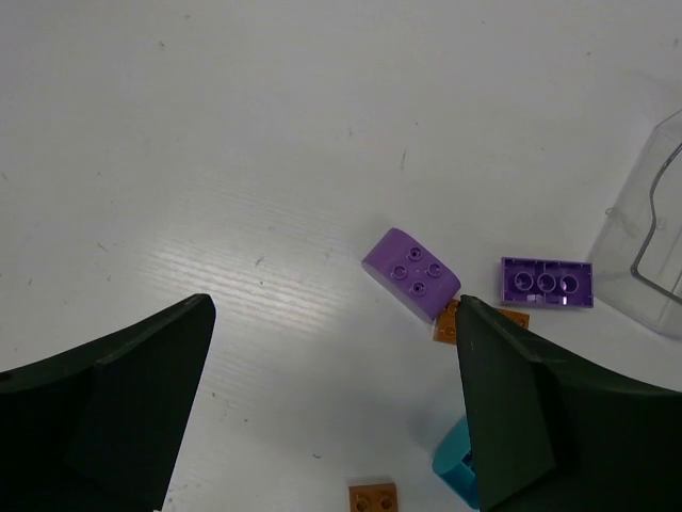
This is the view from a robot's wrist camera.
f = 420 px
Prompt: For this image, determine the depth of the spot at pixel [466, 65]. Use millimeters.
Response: 335

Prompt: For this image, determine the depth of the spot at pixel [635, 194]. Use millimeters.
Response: 320

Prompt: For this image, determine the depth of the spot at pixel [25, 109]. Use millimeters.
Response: 321

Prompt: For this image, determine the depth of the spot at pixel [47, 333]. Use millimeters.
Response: 293

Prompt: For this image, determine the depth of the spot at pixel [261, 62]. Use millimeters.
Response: 332

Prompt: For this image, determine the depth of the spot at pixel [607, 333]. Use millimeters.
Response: 302

